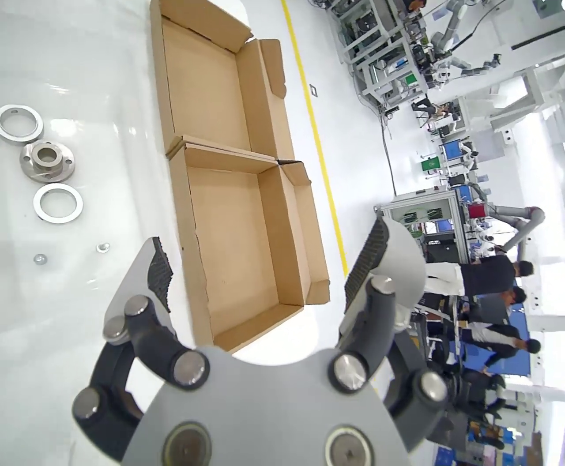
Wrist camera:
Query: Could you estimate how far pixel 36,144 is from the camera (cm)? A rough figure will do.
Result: Approximately 24 centimeters
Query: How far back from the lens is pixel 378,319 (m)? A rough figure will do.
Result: Approximately 0.07 meters
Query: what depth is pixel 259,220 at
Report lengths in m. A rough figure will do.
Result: Approximately 0.48 meters
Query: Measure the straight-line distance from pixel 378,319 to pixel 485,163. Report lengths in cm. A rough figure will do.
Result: Approximately 677 centimeters
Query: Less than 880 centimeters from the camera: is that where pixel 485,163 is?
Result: Yes
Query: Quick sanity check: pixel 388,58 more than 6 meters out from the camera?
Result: No
